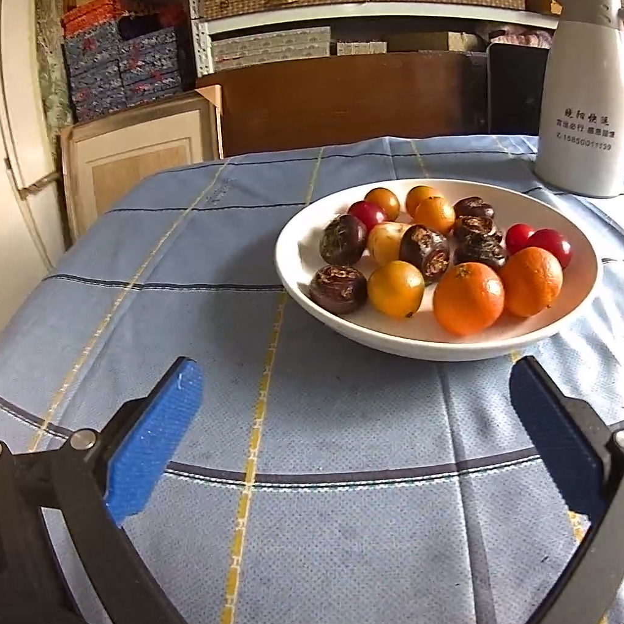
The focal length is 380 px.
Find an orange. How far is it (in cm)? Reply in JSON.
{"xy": [468, 302], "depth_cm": 20.8}
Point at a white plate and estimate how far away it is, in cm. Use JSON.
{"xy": [304, 230], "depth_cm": 32.4}
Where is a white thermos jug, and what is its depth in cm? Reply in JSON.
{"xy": [586, 103], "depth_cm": 38.3}
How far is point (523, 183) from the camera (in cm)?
46.5
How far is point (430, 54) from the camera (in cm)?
106.8
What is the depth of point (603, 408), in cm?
17.5
